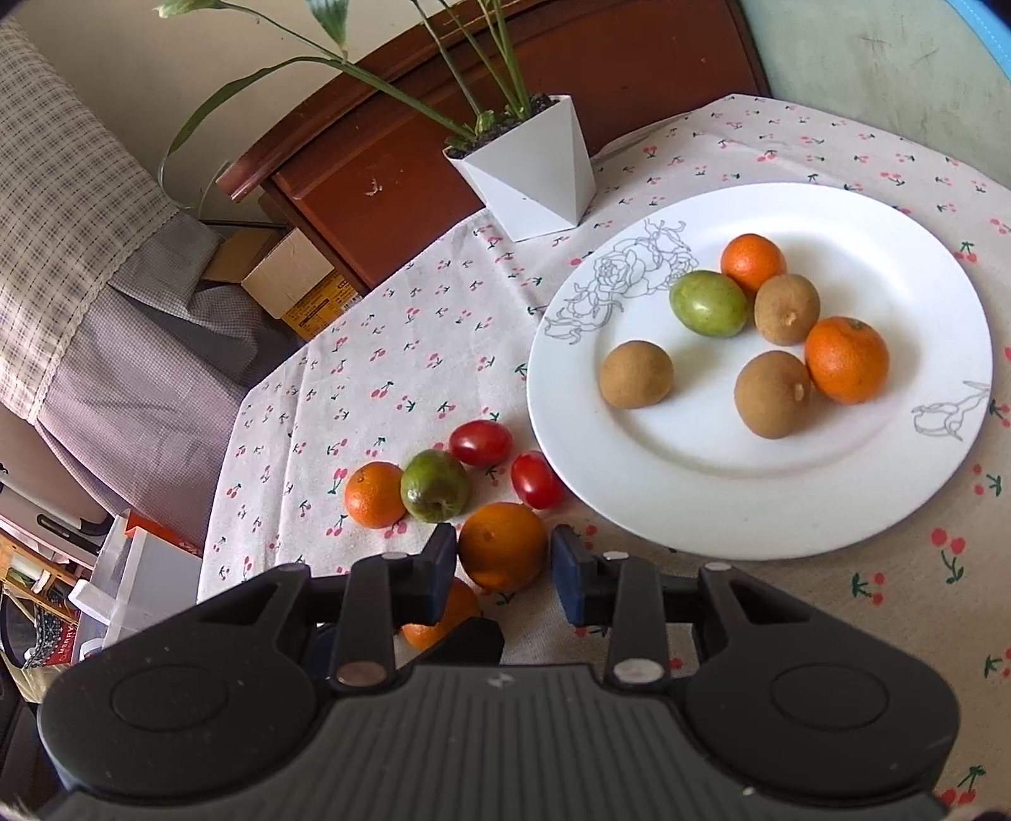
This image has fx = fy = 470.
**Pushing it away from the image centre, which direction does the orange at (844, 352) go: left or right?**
right

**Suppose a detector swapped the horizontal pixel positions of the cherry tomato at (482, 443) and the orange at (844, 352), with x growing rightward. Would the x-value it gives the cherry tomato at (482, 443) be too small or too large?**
too large

